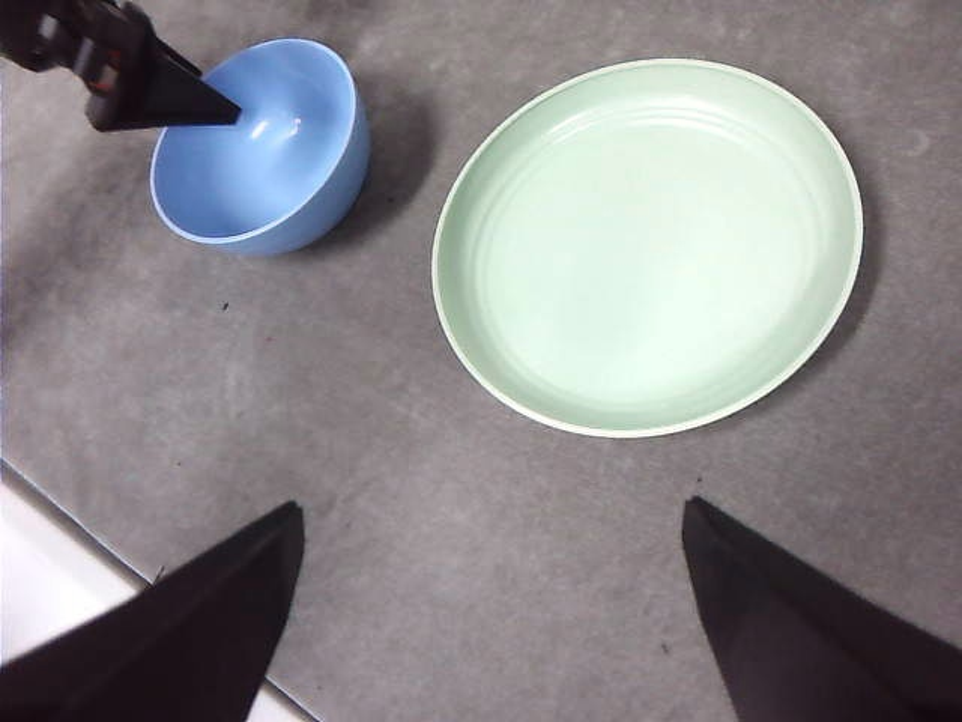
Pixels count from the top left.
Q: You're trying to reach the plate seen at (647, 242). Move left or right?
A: right
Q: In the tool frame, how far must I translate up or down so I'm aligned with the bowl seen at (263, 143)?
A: up by 4.3 cm
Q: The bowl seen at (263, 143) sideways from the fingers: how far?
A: left by 14.7 cm
